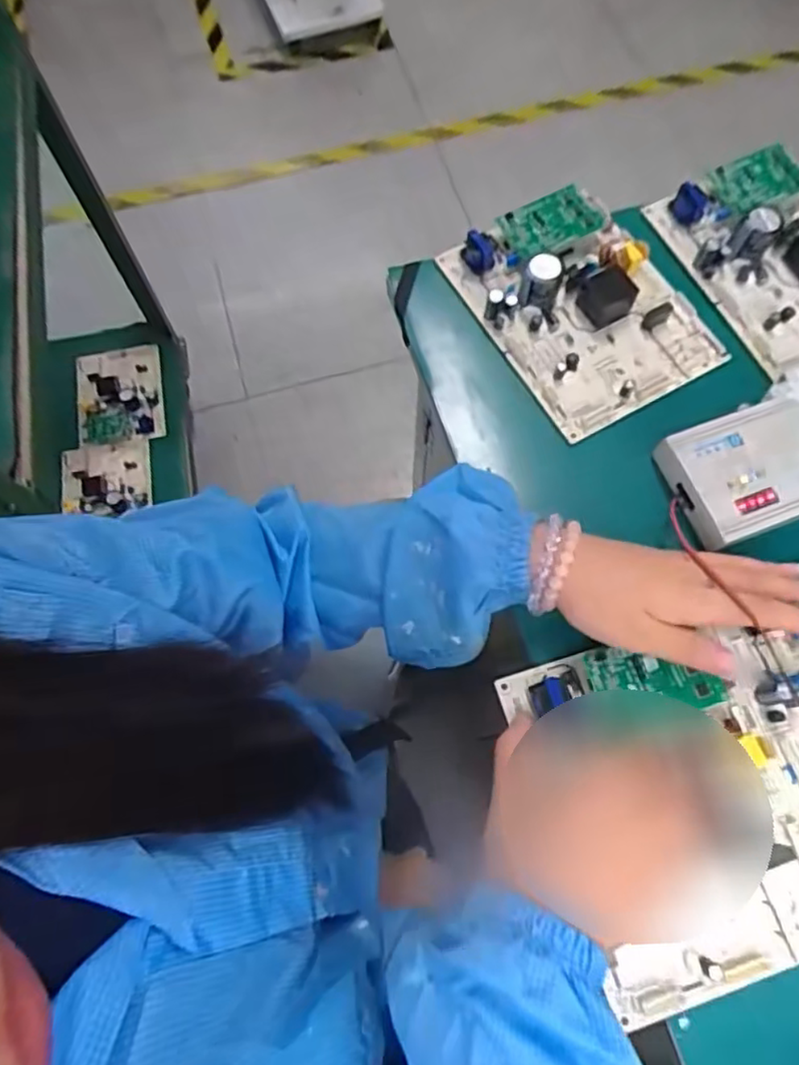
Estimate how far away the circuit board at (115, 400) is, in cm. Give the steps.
Endpoints: (117, 350), (117, 443)
Real size ≈ 16.2 cm
Apparent size = 443 - 350 = 93 px
Focal length ≈ 640 px
Depth = focal length * real size / apparent size = 640 * 16.2 / 93 = 111.5 cm
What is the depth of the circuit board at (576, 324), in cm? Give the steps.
Endpoints: (511, 212), (651, 403)
Real size ≈ 17.7 cm
Apparent size = sqrt((651 - 511)^2 + (403 - 212)^2) = 237 px
Depth = focal length * real size / apparent size = 640 * 17.7 / 237 = 47.8 cm
